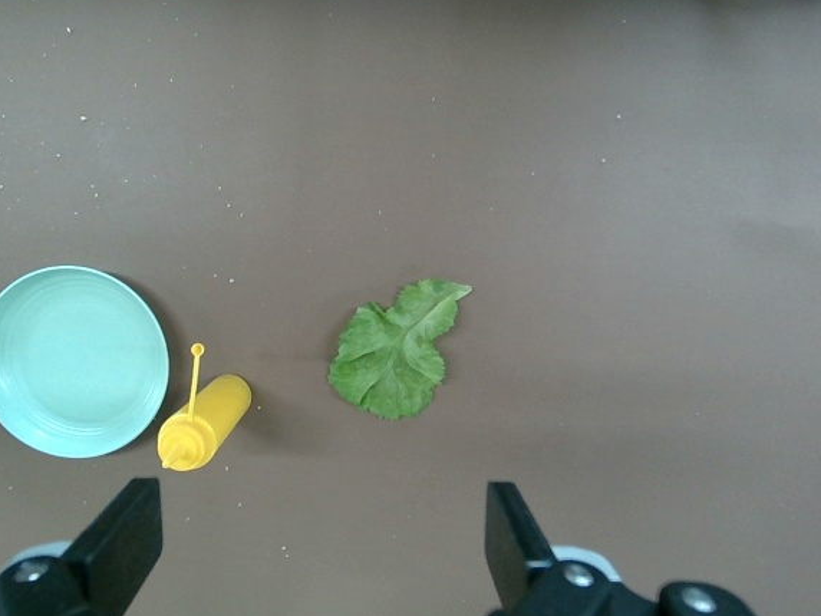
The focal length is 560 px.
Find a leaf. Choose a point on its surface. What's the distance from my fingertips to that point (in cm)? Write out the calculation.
Where the fingertips would meet: pixel (328, 494), depth ≈ 16.4 cm
Leaf: pixel (388, 365), depth ≈ 57.5 cm
Forward = object depth - fingertip depth = 57.5 - 16.4 = 41.1 cm
Right of the fingertips ≈ 3.4 cm
Down from the fingertips ≈ 1.6 cm
Total distance = sqrt(forward^2 + right^2 + down^2) = sqrt(41.1^2 + 3.4^2 + 1.6^2) = 41.3 cm
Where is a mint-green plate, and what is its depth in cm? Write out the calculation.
Position in the image: (72, 362)
Edge pixels: (72, 266), (72, 457)
Span in pixels = 457 - 266 = 191 px
Real span ≈ 19.8 cm
Depth = focal length * real span / span in pixels = 560 * 19.8 / 191 = 58.1 cm
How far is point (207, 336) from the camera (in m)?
0.582
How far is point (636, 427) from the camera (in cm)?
58.6
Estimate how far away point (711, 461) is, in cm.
58.8
